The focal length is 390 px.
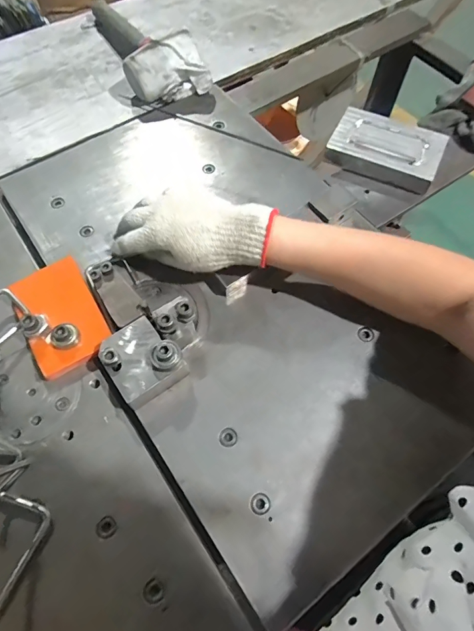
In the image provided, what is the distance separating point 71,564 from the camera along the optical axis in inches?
12.94

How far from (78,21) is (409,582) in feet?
3.022

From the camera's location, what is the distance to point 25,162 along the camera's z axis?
53.3 centimetres

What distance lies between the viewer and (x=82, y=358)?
1.293 ft

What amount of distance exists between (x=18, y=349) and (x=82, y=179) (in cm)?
25.1

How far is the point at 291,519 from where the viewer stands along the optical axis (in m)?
0.336

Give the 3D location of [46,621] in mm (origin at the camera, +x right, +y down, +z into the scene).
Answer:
(-154, 247, 314)

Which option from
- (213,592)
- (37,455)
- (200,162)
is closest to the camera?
(213,592)

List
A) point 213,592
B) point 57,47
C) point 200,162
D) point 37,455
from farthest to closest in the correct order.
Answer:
1. point 57,47
2. point 200,162
3. point 37,455
4. point 213,592

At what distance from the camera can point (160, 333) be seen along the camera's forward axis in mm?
386

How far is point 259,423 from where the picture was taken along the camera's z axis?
1.249 ft

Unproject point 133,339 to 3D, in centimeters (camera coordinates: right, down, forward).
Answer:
(-10.2, 2.4, 38.2)

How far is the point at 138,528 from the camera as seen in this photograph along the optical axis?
0.337 meters

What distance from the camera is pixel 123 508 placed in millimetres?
343

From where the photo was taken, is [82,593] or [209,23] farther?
[209,23]

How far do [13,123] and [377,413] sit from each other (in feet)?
2.068

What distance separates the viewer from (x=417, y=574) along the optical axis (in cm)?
27.5

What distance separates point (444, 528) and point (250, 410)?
0.608 feet

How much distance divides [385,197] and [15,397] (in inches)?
19.31

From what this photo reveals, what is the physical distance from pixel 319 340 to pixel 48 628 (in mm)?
343

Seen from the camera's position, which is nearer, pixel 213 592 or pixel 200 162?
pixel 213 592

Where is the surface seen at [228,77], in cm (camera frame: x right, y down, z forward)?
(-1.4, -39.9, 64.8)

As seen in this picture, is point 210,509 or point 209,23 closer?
point 210,509
